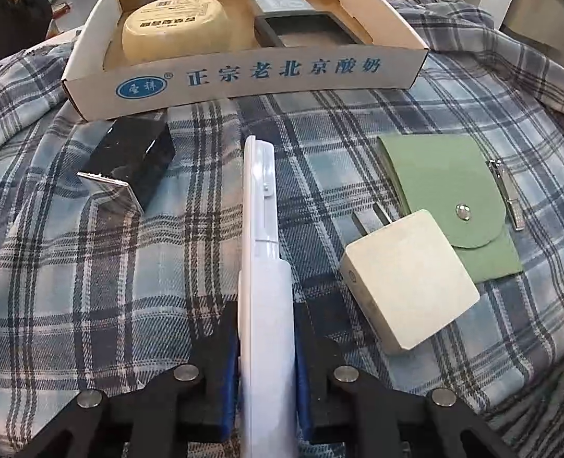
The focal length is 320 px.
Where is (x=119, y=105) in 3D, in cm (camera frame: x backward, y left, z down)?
(-16.9, 10.0, -7.7)

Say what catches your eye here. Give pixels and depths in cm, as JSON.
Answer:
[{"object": "grey case", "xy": [302, 28], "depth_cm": 22.7}, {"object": "plaid cloth", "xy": [31, 274], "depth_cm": 12.7}, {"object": "cardboard tray", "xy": [245, 78], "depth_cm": 17.8}, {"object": "cream round tin", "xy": [175, 28], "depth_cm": 15.2}]

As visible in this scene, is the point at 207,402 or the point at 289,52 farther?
the point at 289,52

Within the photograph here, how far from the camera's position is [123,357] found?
4.43 inches

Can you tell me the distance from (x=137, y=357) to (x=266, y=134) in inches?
5.20

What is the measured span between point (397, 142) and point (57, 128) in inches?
8.53

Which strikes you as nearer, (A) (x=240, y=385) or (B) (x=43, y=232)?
(A) (x=240, y=385)

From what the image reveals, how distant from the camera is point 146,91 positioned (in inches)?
6.54

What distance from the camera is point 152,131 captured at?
0.453 feet

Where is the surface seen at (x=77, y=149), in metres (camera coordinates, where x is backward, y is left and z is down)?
(-0.156, 0.119, -0.047)

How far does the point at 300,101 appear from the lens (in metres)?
0.20

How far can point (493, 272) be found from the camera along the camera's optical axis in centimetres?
14.2

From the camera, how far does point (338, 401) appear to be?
7.1 cm

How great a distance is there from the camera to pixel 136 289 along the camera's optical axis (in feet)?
0.42

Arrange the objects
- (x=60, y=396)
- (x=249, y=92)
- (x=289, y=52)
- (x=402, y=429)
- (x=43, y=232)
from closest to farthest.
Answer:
1. (x=402, y=429)
2. (x=60, y=396)
3. (x=43, y=232)
4. (x=289, y=52)
5. (x=249, y=92)

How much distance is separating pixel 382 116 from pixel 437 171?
5.5 centimetres

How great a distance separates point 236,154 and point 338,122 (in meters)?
0.07

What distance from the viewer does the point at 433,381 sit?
0.384ft
